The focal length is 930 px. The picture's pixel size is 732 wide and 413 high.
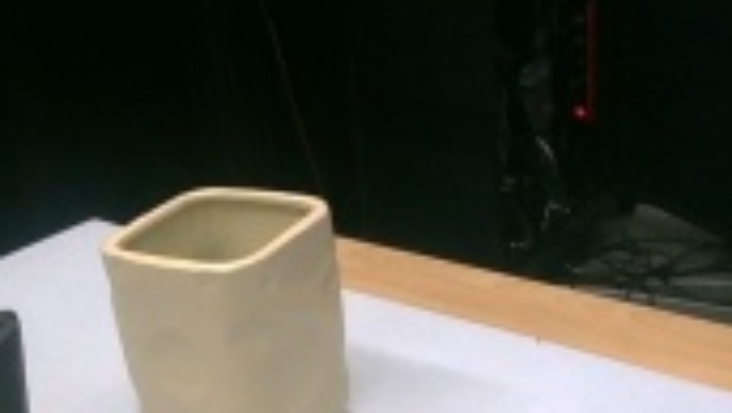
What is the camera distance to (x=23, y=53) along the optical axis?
1.245 m

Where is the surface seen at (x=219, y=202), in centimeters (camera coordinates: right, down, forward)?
(-7.0, -0.2, 43.6)

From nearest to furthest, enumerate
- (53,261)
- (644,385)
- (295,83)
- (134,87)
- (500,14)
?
(644,385) → (53,261) → (134,87) → (295,83) → (500,14)

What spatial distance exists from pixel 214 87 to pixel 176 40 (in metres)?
0.097

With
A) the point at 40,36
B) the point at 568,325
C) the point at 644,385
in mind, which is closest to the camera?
the point at 644,385

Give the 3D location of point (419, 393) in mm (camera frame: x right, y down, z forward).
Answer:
(26, 94, 459)

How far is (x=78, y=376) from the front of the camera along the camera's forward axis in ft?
1.644

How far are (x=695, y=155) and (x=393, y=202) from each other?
25.97 inches

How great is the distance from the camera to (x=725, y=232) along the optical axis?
6.436 feet

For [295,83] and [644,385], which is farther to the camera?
[295,83]

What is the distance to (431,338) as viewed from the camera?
510 mm

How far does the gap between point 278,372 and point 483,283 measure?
25.6 cm

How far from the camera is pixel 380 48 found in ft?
5.864

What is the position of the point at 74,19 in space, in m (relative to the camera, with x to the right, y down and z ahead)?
(-0.414, -0.263, 1.314)

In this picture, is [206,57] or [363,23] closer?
[206,57]

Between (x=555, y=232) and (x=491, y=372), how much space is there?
164.7cm

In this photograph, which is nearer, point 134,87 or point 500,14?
point 134,87

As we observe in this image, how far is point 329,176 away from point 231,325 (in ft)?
4.717

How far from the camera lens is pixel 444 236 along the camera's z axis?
1.866 m

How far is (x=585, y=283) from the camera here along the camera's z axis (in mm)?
2038

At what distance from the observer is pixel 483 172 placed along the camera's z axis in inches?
70.54

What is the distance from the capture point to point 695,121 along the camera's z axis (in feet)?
6.550

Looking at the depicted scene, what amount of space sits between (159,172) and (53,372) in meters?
0.997
